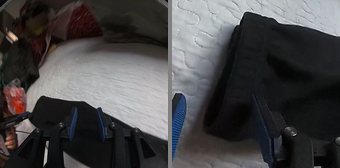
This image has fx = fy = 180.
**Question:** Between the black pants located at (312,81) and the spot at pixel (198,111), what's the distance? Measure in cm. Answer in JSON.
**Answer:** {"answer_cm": 12.0}

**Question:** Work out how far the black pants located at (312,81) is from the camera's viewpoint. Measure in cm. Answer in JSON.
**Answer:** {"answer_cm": 18.1}

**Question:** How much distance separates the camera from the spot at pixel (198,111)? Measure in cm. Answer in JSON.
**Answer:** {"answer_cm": 16.5}

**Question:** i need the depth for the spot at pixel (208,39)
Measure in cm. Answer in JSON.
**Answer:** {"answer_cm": 17.1}

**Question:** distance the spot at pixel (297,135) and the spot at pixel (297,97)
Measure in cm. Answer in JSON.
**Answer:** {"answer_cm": 9.9}

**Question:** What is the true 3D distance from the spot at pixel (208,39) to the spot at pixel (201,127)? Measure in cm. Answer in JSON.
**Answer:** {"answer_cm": 9.1}

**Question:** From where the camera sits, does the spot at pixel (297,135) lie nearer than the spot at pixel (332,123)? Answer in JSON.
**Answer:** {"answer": true}

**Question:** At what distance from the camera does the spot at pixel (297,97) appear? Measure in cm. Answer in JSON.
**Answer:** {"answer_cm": 17.8}

